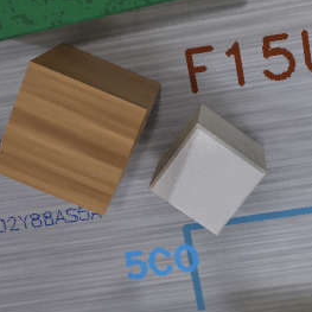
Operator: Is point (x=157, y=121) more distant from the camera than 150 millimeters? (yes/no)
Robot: Yes
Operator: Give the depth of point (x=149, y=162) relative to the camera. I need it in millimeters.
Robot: Around 260 millimeters.
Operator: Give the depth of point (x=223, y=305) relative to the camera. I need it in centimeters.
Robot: Around 28 centimeters.
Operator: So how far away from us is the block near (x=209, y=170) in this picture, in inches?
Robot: The camera is 9 inches from the block near (x=209, y=170).
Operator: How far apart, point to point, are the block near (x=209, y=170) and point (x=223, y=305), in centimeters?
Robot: Around 8 centimeters.
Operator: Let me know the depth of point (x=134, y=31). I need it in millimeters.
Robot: Roughly 244 millimeters.
